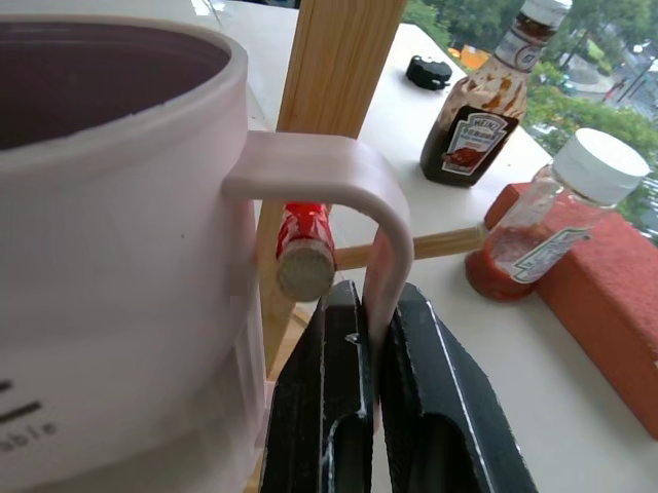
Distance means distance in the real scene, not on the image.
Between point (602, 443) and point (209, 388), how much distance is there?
0.981 ft

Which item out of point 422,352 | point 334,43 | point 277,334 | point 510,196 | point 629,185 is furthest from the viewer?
point 510,196

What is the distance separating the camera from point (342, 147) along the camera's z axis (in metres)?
0.072

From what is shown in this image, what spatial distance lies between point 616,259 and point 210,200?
35.6 centimetres

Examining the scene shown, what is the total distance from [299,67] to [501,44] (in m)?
0.313

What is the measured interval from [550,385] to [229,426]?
0.896ft

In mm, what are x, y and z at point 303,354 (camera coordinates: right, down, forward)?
(-3, 18, 68)

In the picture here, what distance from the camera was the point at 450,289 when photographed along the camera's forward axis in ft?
1.075

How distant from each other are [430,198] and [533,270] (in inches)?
5.18

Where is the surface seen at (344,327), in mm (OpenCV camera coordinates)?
(4, 14, 71)

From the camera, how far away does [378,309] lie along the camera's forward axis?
72 millimetres

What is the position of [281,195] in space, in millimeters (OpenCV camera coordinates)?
(-7, -8, 63)

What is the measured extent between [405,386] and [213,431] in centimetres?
5.1

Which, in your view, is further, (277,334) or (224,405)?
(277,334)

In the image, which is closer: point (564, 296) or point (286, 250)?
point (286, 250)

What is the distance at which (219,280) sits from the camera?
0.227ft

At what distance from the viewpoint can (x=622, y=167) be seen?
240mm

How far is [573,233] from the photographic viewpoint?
0.885 feet

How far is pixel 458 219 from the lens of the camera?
1.273 ft

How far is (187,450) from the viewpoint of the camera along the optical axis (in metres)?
0.089

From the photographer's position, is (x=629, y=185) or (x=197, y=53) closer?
(x=197, y=53)

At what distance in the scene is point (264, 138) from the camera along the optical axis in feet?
0.240

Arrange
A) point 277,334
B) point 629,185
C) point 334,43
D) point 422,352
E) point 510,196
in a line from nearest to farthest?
point 422,352 < point 334,43 < point 277,334 < point 629,185 < point 510,196
